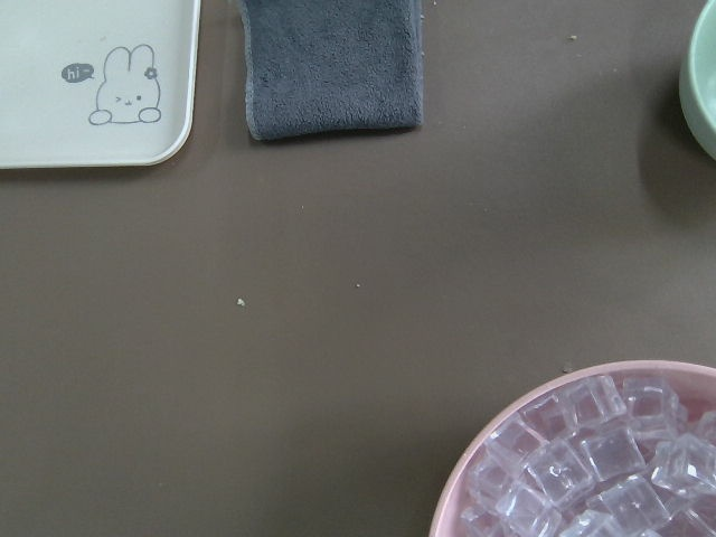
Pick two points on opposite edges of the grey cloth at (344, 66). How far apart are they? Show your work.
Real span: about 12.4 cm
Edges: (247, 70), (421, 64)
Apparent span = sqrt((421 - 247)^2 + (70 - 64)^2) = 174 px
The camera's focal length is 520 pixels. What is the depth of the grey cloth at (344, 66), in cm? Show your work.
Depth = focal length * real span / apparent span = 520 * 12.4 / 174 = 37.1 cm
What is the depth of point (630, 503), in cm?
25.5
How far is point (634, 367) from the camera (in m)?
0.230
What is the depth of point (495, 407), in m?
0.327
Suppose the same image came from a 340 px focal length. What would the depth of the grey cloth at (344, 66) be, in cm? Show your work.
Depth = focal length * real span / apparent span = 340 * 12.4 / 174 = 24.2 cm
